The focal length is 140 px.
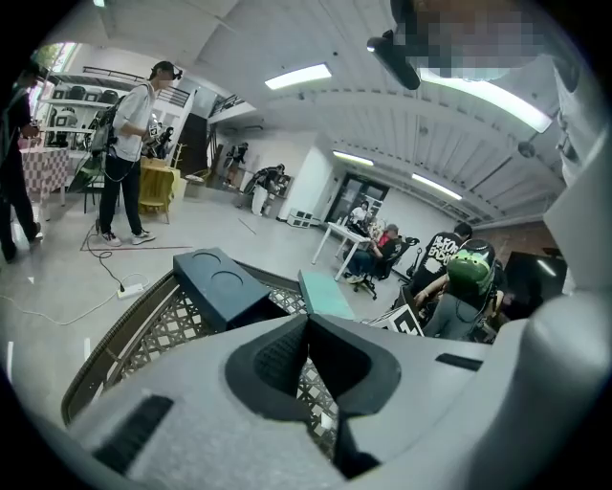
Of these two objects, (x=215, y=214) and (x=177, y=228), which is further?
(x=215, y=214)

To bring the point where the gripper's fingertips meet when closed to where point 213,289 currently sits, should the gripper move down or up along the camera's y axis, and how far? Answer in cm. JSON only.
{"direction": "down", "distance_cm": 4.8}

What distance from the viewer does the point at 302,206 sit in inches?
179.26

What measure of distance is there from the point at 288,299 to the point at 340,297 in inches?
8.40

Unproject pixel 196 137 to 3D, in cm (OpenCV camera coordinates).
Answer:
(-500.6, -493.3, 472.8)

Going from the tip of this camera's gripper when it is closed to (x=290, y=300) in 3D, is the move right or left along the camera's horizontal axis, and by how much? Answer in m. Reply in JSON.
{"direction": "left", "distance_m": 0.065}

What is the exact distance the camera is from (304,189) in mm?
4262

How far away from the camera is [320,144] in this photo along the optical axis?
146.68 inches

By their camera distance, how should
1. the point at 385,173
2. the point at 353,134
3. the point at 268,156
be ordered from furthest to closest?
the point at 268,156 > the point at 385,173 > the point at 353,134

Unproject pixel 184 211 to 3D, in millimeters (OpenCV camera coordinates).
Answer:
(-2169, -593, 2091)

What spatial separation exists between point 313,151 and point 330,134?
28.26 inches

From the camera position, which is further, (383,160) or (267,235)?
(383,160)

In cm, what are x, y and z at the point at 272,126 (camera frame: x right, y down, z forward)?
(-121.4, -420.6, 422.1)

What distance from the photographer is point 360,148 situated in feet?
11.562

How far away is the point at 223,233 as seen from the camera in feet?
6.953

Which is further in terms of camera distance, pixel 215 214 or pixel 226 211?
pixel 226 211

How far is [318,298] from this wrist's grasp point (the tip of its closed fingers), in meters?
0.412

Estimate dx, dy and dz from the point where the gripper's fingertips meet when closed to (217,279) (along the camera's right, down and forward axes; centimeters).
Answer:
(-22.9, 3.3, 21.3)

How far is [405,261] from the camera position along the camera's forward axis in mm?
4301

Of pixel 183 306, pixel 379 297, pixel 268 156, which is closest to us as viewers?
pixel 183 306

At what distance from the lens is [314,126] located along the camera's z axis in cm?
338.4

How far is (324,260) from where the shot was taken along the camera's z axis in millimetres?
2906

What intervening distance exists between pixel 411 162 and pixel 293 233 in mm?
3517

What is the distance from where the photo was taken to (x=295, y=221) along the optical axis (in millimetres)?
4297

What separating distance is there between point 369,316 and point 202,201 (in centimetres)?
408.7

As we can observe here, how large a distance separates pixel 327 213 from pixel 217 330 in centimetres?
561.7

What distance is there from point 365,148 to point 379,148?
0.449m
